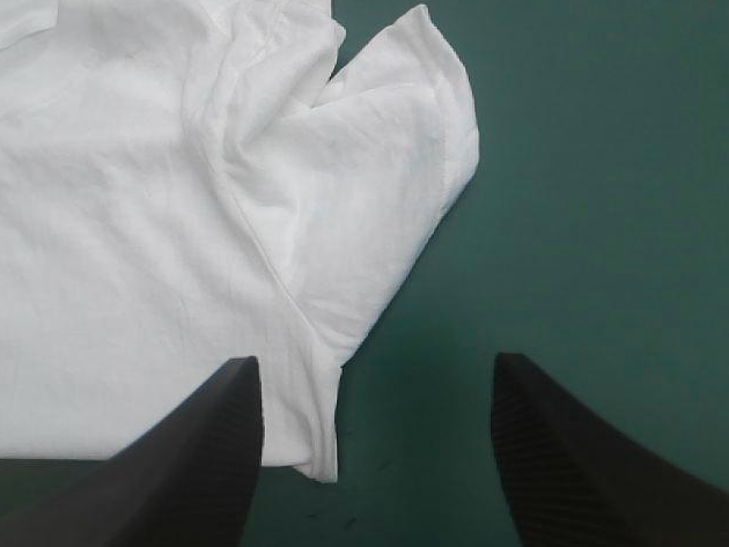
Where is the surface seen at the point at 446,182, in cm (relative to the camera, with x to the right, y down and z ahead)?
(4.1, -4.6, 28.4)

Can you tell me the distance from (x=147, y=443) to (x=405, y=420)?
0.708ft

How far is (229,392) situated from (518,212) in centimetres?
22.7

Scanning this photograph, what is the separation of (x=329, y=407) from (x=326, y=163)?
0.12 metres

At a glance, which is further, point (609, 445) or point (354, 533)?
point (354, 533)

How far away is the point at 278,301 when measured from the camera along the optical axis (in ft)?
0.96

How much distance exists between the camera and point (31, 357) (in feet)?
0.97

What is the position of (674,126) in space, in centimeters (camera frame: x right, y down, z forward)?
(16.0, -7.6, 29.5)

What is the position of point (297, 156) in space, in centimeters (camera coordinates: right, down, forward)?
(-3.6, -6.3, 30.3)

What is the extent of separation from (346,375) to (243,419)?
189mm

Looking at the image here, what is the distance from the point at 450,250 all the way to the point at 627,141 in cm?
10.8

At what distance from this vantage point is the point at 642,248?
0.29 meters

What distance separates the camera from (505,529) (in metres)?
0.28

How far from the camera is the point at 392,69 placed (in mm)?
302

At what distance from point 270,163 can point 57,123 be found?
0.391 feet

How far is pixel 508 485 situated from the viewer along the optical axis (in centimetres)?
11.2

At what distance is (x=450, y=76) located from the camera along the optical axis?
0.30 metres

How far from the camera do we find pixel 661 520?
0.213 ft

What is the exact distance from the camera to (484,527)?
0.931 ft

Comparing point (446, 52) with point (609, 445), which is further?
point (446, 52)

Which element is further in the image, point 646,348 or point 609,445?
point 646,348
